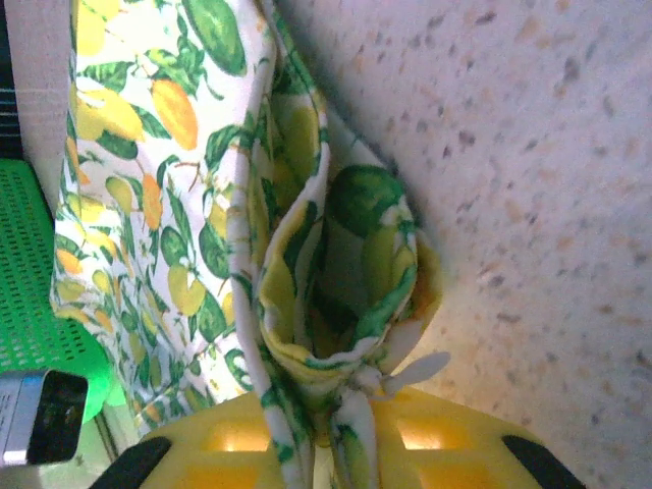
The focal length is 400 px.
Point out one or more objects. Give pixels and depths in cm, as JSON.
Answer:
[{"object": "skirt", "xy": [204, 204], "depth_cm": 13.3}]

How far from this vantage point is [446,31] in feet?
0.233

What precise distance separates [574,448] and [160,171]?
0.480 feet

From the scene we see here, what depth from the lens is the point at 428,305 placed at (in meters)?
0.084

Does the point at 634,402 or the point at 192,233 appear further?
the point at 192,233

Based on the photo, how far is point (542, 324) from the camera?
71mm

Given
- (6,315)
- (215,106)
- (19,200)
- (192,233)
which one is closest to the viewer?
(215,106)

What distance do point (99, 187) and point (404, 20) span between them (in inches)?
6.50

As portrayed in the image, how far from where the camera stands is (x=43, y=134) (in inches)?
15.24

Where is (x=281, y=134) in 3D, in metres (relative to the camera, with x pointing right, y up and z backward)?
(-0.011, 0.026, -0.093)

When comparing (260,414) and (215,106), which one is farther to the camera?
(215,106)

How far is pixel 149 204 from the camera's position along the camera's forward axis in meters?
0.165

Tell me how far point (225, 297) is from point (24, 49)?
368 mm

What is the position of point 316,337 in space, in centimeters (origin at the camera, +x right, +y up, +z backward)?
(-0.3, -2.1, -9.5)

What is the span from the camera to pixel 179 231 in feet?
0.497

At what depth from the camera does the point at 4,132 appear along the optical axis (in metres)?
0.488

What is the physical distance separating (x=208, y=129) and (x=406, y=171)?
0.066m

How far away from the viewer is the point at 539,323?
7.2 centimetres
